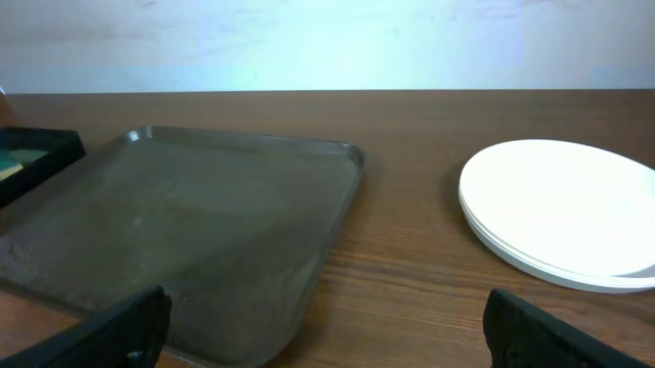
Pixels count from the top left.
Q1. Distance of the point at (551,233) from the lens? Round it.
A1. 30 cm.

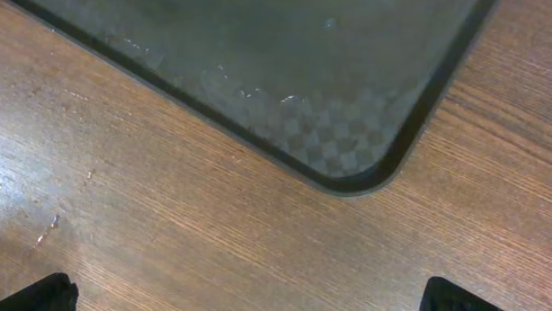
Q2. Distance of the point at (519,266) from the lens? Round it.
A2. 29 cm.

